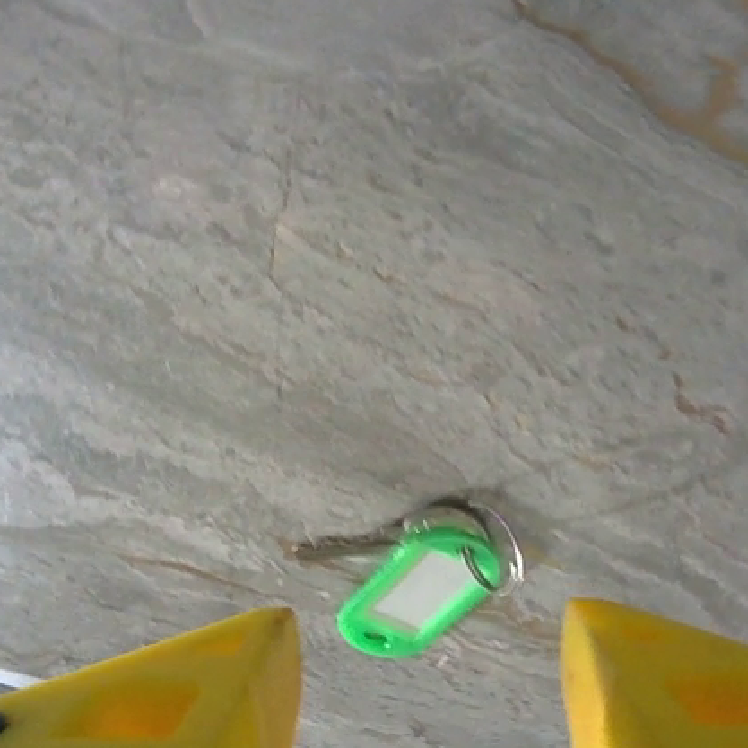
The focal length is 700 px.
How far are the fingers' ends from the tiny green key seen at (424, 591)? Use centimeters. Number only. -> 6.2
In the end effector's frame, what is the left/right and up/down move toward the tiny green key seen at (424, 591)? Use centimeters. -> left 0.1, then down 3.7
